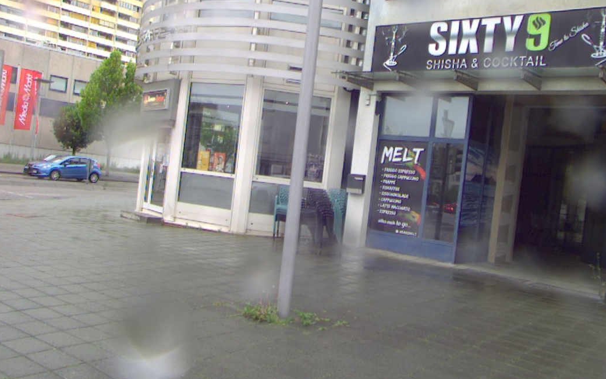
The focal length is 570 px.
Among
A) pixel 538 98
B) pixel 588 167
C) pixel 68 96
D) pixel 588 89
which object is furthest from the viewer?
pixel 68 96

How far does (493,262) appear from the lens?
12.0m

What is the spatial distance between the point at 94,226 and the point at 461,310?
7.58 metres

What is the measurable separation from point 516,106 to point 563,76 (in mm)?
2322

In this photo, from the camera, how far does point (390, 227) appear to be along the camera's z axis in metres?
11.6

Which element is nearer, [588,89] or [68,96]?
[588,89]

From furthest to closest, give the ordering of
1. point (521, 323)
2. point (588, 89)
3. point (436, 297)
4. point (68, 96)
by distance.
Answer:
1. point (68, 96)
2. point (588, 89)
3. point (436, 297)
4. point (521, 323)

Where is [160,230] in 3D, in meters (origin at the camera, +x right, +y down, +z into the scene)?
(-3.03, 0.84, 12.13)

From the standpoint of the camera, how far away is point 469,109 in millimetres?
10680

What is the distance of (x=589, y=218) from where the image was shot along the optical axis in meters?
14.7

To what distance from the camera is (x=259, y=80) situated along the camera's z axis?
12.3 metres

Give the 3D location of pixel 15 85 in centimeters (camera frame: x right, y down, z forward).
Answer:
(-2712, -943, 5295)

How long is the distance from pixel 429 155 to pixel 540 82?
239 centimetres

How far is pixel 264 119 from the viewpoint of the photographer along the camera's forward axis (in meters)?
12.5

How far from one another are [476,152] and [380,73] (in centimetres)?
241

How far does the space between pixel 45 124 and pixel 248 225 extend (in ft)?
162

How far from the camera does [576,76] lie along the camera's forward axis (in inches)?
371

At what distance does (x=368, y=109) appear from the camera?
11763mm

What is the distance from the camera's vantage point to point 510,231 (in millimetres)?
12513

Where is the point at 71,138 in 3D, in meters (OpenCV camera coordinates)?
(-21.49, -4.60, 52.33)

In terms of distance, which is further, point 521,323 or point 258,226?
point 258,226

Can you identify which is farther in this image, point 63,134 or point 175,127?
point 63,134

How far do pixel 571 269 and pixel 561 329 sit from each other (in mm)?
7138
